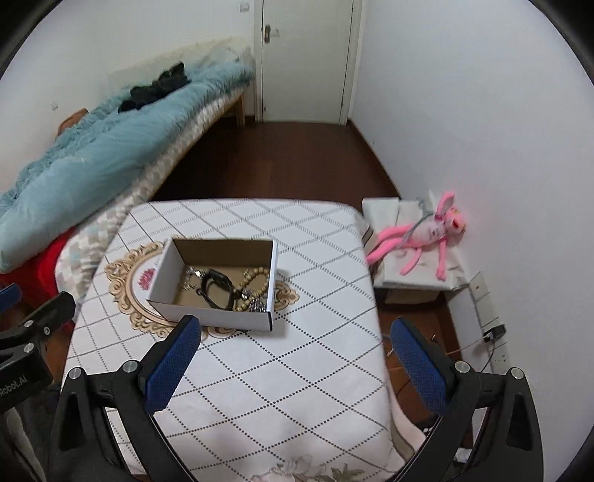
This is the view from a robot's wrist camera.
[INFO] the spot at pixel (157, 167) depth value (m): 0.6
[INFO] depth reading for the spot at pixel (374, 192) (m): 1.3
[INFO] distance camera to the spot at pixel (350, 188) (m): 1.4
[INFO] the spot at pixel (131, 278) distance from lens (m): 0.4
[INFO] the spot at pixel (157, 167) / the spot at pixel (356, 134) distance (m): 1.8
